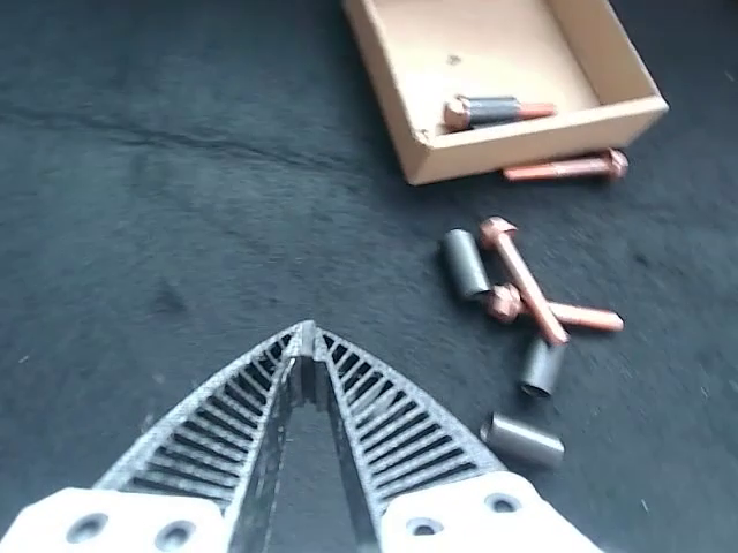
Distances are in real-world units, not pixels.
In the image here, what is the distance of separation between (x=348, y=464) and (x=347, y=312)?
0.514 ft

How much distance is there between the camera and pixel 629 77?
1.008 ft

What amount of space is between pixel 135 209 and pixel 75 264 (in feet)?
0.118

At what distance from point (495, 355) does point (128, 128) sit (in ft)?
0.710

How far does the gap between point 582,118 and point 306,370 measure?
23.2 centimetres

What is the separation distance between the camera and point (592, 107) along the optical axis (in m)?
0.330

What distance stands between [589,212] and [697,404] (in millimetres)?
119

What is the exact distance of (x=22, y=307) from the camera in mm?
226

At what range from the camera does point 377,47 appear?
0.291m

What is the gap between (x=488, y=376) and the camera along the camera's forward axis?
0.855 feet

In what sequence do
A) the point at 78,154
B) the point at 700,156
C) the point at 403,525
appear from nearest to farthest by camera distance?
the point at 403,525 < the point at 78,154 < the point at 700,156

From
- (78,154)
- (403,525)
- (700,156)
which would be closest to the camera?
(403,525)

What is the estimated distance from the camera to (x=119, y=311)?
9.05 inches

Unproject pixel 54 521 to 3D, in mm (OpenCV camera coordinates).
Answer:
(-41, 34, 71)

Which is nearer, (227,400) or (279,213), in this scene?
(227,400)

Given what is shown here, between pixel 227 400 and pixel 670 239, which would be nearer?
pixel 227 400

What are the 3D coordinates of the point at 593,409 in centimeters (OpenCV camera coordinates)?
(11.9, 7.2, 26.7)

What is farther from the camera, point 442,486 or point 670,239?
point 670,239

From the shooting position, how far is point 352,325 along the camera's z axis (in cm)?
25.1

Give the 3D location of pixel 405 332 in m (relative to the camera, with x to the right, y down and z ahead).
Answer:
(0.024, 0.032, 0.258)

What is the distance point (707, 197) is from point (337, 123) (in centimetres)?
24.5

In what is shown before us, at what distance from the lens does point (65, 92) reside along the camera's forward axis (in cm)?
26.4

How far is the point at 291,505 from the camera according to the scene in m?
0.217
